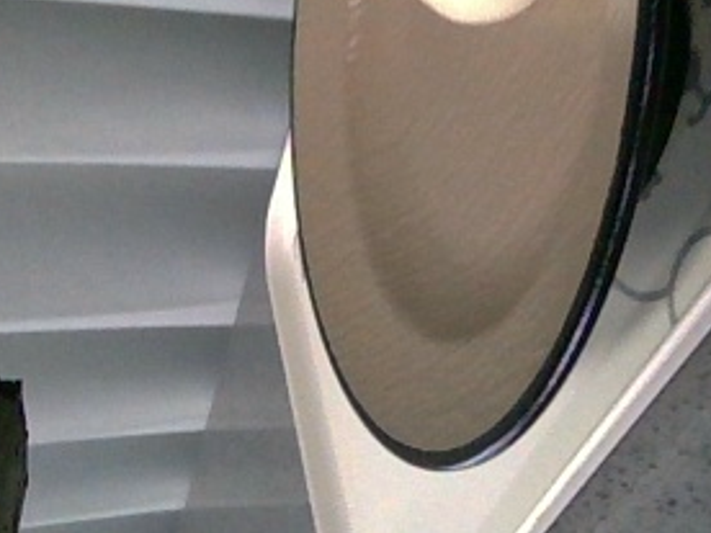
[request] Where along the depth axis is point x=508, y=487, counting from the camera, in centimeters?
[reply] Its depth is about 31.6 cm.
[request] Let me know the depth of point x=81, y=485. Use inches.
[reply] It's roughly 33.6 in from the lens.
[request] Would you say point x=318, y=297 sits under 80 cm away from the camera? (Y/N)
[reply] Y
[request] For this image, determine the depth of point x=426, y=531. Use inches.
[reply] It's roughly 15.3 in from the lens.
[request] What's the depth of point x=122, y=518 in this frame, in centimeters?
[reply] The depth is 91.7 cm.
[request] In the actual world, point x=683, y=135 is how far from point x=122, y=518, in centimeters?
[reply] Around 78.1 cm.
